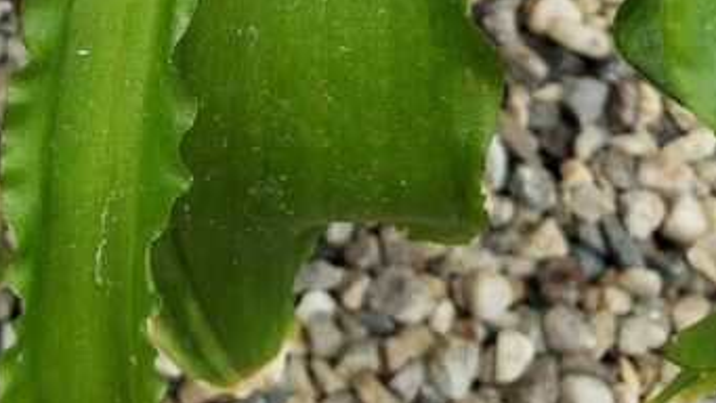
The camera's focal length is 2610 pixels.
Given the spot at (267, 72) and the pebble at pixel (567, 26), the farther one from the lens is the pebble at pixel (567, 26).
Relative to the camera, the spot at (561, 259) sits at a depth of 27.3 inches.
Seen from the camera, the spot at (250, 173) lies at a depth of 20.6 inches.
